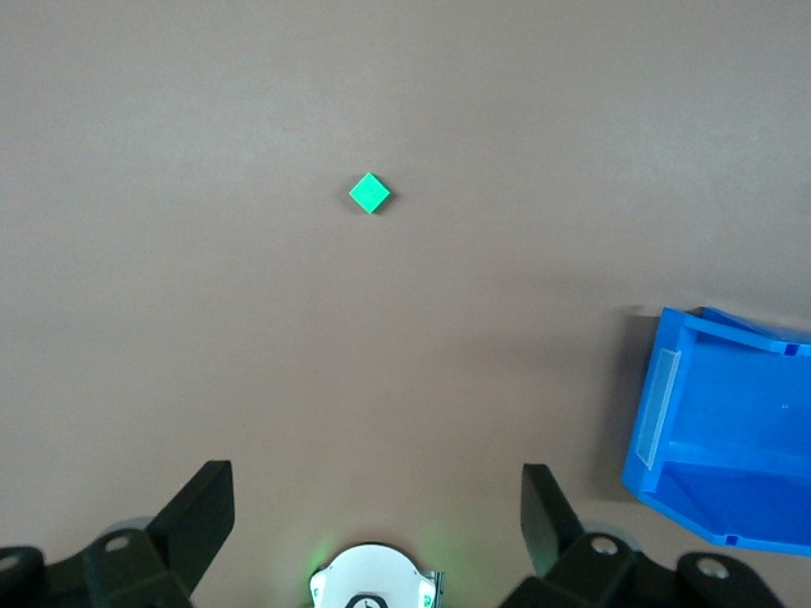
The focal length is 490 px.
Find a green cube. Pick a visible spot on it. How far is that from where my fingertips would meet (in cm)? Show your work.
Where the fingertips would meet: pixel (378, 495), depth ≈ 16.4 cm
Green cube: pixel (370, 193), depth ≈ 57.4 cm
Ahead = object depth - fingertip depth = 57.4 - 16.4 = 41.0 cm
Right of the fingertips ≈ -3.5 cm
Down from the fingertips ≈ -19.8 cm
Distance = √(ahead² + right² + down²) = √(41.0² + (-3.5)² + (-19.8)²) = 45.7 cm
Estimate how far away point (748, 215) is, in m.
0.599
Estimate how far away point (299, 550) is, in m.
0.728
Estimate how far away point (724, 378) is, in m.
0.645
